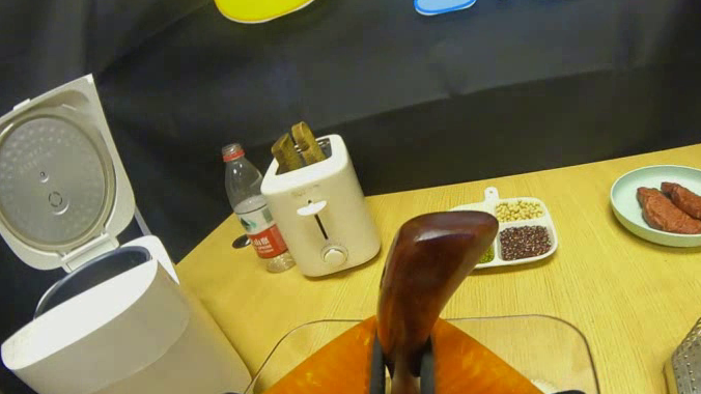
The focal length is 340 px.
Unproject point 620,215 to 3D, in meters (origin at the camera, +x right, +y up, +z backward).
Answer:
(0.345, -0.034, -0.327)

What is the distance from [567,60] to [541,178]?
262mm

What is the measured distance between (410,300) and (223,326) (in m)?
0.43

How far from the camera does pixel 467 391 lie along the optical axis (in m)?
0.08

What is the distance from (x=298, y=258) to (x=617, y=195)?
0.49 metres

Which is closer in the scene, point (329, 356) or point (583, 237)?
point (329, 356)

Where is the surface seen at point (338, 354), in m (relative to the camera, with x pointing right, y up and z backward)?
(-0.006, -0.065, -0.109)

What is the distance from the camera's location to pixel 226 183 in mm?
472

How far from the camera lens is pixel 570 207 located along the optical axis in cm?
42.5

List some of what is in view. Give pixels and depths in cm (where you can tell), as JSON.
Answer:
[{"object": "toaster", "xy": [320, 218], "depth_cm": 42.7}, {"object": "table", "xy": [624, 297], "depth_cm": 24.5}, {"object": "rice cooker", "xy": [121, 347]}, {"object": "plate", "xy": [633, 191], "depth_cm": 37.3}, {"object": "bottle", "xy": [251, 213], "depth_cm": 47.3}, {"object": "wooden spoon", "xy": [421, 275], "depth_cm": 8.6}]

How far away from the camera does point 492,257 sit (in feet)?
1.27

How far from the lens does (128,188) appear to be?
15.73 inches

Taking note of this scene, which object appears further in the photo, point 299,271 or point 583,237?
point 299,271

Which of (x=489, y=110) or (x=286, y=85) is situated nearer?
(x=489, y=110)

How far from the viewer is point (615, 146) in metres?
0.50

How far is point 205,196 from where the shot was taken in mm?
837

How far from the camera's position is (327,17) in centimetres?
56.1

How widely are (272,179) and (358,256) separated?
0.17 m
